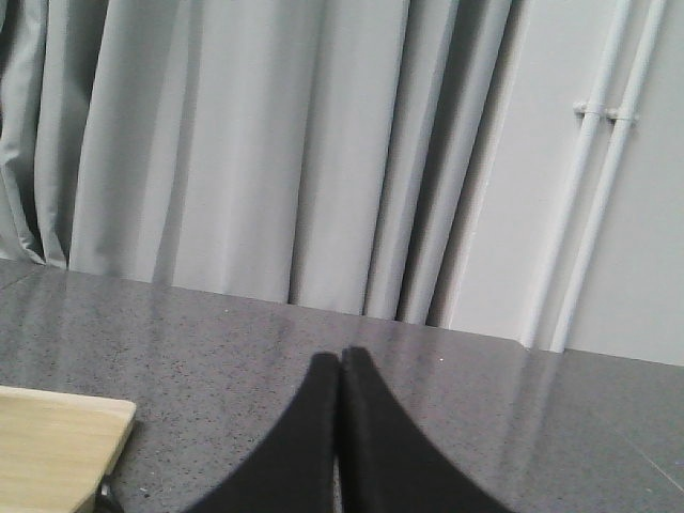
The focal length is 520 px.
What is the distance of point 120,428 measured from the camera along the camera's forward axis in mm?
362

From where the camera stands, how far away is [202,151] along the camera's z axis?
716mm

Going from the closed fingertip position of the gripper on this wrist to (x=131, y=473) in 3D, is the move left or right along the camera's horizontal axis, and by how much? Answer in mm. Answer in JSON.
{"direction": "left", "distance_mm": 141}

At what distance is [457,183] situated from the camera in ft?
2.457

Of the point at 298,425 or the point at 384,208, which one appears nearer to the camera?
the point at 298,425

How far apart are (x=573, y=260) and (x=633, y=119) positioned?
210 millimetres

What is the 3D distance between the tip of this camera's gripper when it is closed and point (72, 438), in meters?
0.300

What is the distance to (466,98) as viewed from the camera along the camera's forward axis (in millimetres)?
722

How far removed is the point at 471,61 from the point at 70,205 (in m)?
0.571

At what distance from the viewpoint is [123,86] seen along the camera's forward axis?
667 millimetres

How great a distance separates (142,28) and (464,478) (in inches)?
28.50

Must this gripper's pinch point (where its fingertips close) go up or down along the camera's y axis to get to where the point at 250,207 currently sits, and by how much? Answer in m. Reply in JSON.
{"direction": "up", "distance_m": 0.083}

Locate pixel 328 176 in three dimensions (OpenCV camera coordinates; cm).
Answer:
(-2.4, -9.6, 73.4)

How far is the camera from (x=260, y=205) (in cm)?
71.8

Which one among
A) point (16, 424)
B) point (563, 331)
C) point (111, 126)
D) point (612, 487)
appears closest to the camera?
point (16, 424)

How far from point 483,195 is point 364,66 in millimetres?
244

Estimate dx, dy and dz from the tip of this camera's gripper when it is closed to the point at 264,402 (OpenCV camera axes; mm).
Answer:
(-73, 109, 354)

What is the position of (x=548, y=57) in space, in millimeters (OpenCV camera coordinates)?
(275, -254, 713)

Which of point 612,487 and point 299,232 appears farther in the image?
point 299,232

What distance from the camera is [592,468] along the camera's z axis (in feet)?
1.560

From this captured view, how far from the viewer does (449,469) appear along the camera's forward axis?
2.84 inches

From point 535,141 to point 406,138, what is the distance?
184mm

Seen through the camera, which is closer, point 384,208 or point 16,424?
point 16,424

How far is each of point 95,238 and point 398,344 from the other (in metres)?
0.426

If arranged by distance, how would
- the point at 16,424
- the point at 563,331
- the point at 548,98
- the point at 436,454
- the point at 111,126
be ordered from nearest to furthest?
the point at 436,454
the point at 16,424
the point at 111,126
the point at 548,98
the point at 563,331

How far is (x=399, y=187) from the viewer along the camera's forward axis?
73.6cm

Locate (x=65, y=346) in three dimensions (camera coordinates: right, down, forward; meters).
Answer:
(-0.264, 0.096, 0.499)
